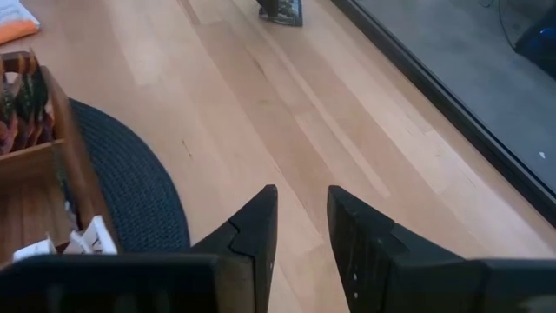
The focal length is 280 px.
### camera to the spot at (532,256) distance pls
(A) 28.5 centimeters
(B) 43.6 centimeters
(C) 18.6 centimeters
A

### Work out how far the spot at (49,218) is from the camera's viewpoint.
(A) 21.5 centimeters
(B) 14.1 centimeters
A

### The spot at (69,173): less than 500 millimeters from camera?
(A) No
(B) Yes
B

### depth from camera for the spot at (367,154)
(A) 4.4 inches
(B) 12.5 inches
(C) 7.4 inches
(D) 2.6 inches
B

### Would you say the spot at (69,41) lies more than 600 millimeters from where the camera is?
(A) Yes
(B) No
B

